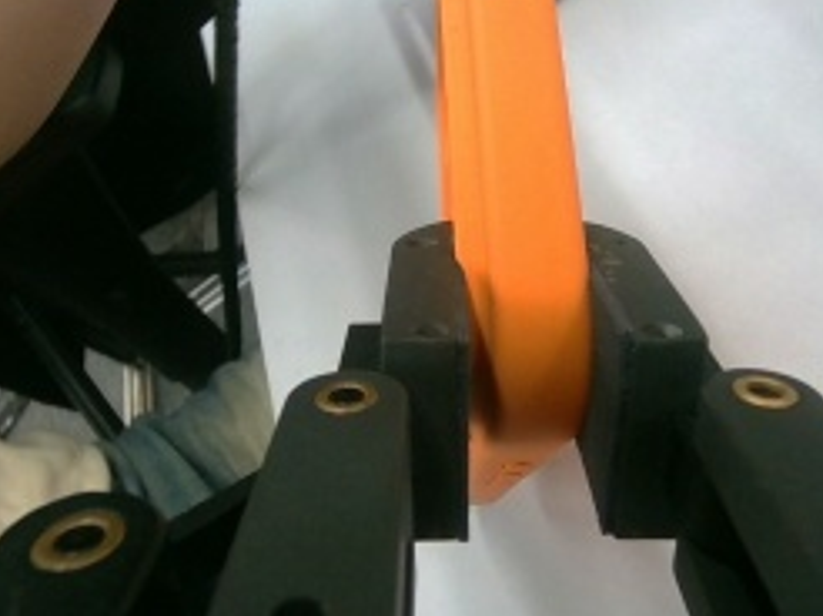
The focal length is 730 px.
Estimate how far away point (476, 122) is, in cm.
10.7
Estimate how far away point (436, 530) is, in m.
0.087
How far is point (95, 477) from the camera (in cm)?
36.8
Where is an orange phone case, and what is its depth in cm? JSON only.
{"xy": [503, 108], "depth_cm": 10.5}
